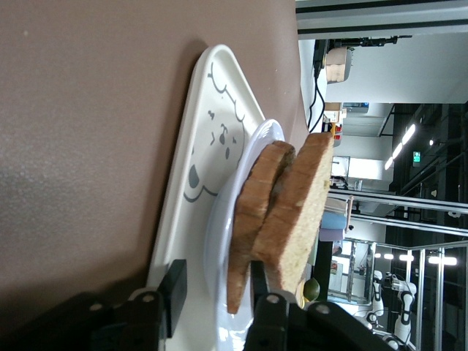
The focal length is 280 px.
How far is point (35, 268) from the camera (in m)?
0.100
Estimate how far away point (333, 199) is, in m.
1.300
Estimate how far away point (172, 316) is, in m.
0.126
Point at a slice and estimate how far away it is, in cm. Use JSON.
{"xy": [276, 156], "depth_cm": 22.1}
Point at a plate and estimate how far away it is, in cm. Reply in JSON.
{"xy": [231, 327], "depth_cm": 21.0}
